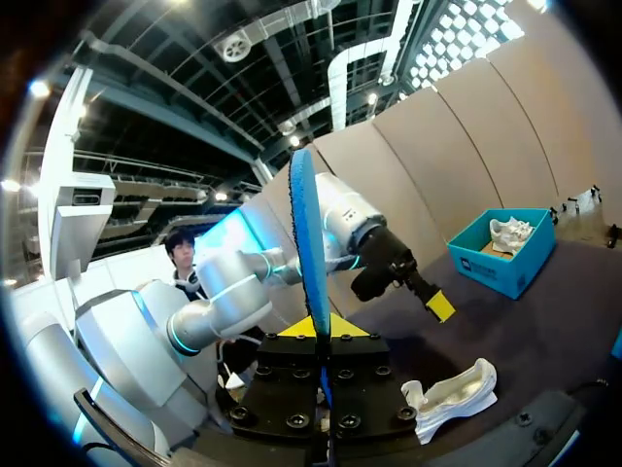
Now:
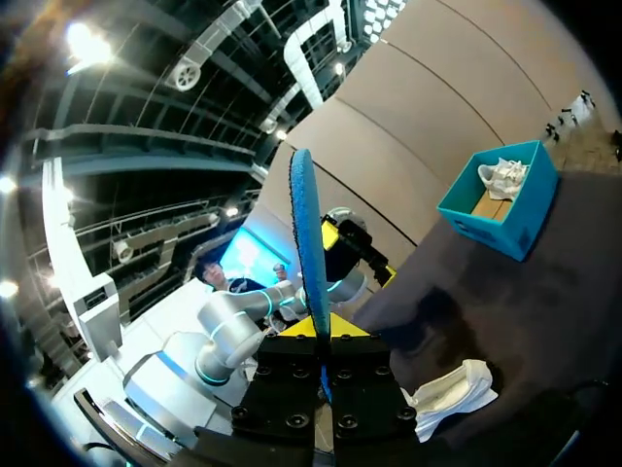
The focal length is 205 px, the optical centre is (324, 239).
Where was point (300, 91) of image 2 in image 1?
[329, 107]
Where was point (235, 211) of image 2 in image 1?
[224, 197]
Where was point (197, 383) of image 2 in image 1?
[167, 344]
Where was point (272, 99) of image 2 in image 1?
[300, 104]
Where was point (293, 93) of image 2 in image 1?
[322, 106]
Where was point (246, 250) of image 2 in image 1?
[233, 234]
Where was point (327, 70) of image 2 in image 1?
[360, 96]
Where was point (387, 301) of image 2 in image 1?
[374, 318]
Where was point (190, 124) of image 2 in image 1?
[218, 96]
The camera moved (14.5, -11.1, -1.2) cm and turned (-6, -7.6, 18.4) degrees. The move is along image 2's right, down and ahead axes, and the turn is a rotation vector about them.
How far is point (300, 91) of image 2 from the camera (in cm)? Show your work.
Same point in image 1: (329, 107)
Lens distortion: too large to triangulate
Depth ≈ 454.4 cm
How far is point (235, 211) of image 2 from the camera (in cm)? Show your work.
Same point in image 1: (224, 197)
Lens distortion: too large to triangulate
Depth ≈ 620.4 cm
